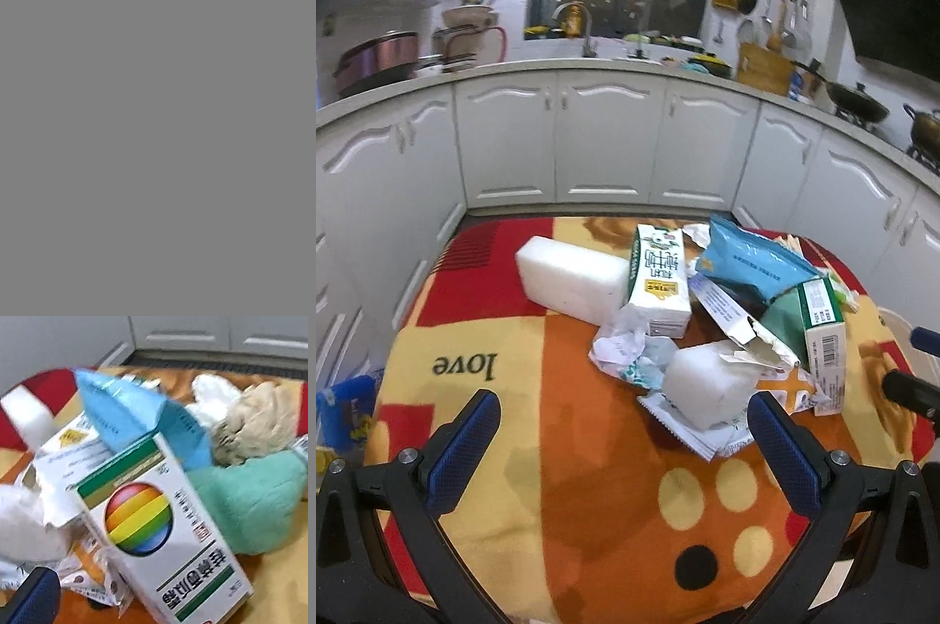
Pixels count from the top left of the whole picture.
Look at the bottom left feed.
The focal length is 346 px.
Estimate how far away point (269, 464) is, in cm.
21.1
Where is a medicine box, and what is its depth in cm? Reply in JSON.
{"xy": [164, 530], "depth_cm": 15.9}
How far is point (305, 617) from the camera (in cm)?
18.0
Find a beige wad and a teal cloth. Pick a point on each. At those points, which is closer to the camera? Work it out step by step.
Beige wad: pixel (256, 421), depth ≈ 22.4 cm
Teal cloth: pixel (254, 502), depth ≈ 19.2 cm
Comparison: 19.2 < 22.4
Closer: teal cloth
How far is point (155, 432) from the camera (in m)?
0.17
